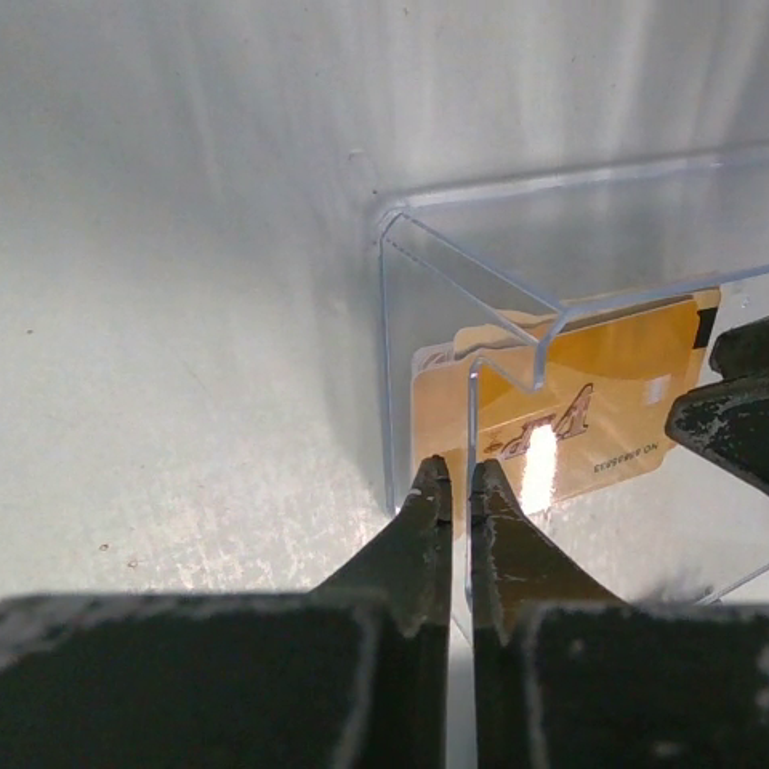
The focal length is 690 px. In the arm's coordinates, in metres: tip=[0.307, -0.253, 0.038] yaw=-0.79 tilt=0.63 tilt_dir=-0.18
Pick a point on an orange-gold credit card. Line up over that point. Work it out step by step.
Orange-gold credit card: at (575, 439)
Where the gripper would land: (426, 432)
Error right in the image ~ 0.042 m
Error up in the image ~ -0.013 m
Image right, in the arm's axes = (cos(yaw), sin(yaw)) = (cos(-0.79), sin(-0.79)) = (0.704, -0.710)
Image up, in the arm's axes = (-sin(yaw), cos(yaw)) = (0.710, 0.704)
Move = error right * image right + error up * image up = 0.042 * (0.704, -0.710) + (-0.013) * (0.710, 0.704) = (0.020, -0.039) m
New position = tip + move = (0.307, -0.253) + (0.020, -0.039) = (0.327, -0.292) m
Distance to move = sqrt(0.020**2 + (-0.039)**2) = 0.044 m
Lined up before moving (within 0.02 m)? 0.044 >= 0.02, so no
